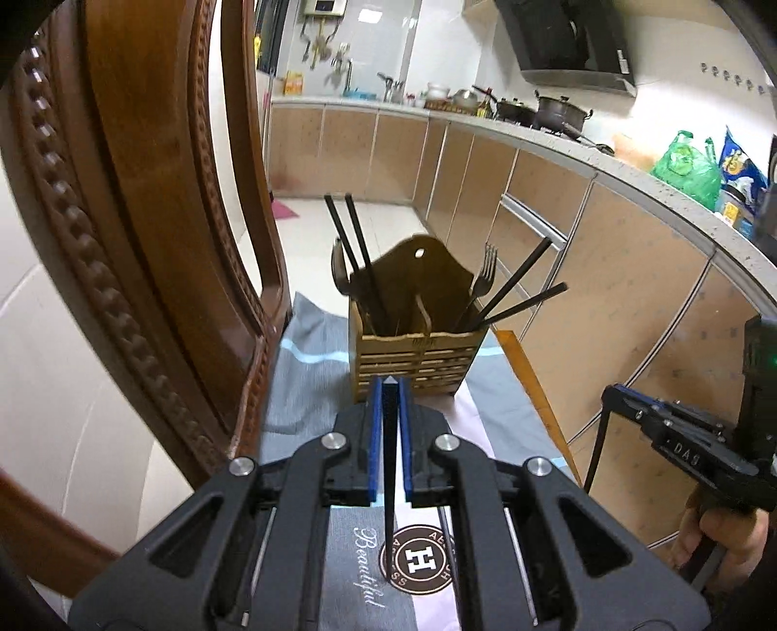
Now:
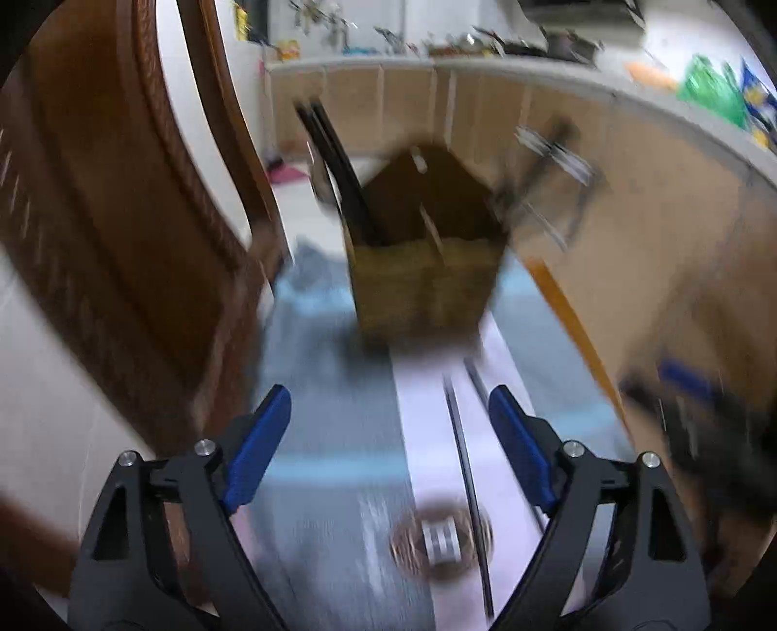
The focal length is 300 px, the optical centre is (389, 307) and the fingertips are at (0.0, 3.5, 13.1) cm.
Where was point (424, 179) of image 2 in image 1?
[420, 263]
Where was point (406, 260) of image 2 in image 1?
[400, 333]
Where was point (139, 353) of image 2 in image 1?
[187, 394]
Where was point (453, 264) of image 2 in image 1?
[439, 343]
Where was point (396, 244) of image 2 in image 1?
[392, 317]
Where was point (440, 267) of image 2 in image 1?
[428, 345]
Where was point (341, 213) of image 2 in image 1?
[350, 290]
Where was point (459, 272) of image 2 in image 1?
[443, 346]
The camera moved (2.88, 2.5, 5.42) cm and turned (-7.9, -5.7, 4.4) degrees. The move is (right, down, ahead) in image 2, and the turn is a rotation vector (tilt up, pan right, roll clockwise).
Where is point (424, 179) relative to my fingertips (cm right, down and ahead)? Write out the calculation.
In image 1: (420, 263)
Lens distortion: too large to triangulate
Estimated depth ≈ 24.6 cm
Right of the camera ≈ 3.1 cm
Down from the camera ≈ -11.4 cm
Offset = (right, down, depth) - fingertips = (3.1, -11.4, 24.6) - (0.0, 3.5, 13.1) = (3.1, -14.9, 11.5) cm
Is that point where the fingertips would close? no
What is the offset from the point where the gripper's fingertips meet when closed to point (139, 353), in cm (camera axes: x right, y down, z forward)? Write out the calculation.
In image 1: (187, 394)
Lens distortion: too large to triangulate
Estimated depth ≈ 11.7 cm
Right of the camera ≈ -13.4 cm
Down from the camera ≈ 2.4 cm
Offset = (right, down, depth) - fingertips = (-13.4, 2.4, 11.7) - (0.0, 3.5, 13.1) = (-13.4, -1.1, -1.4) cm
Is that point where the fingertips would close? no
